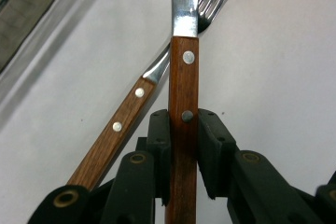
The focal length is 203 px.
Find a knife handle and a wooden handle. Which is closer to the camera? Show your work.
Knife handle: at (183, 93), depth ≈ 8.2 cm
Wooden handle: at (117, 126), depth ≈ 13.3 cm
Depths: 8.2 < 13.3
Answer: knife handle
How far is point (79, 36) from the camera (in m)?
0.15
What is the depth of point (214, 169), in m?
0.06
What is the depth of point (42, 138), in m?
0.14
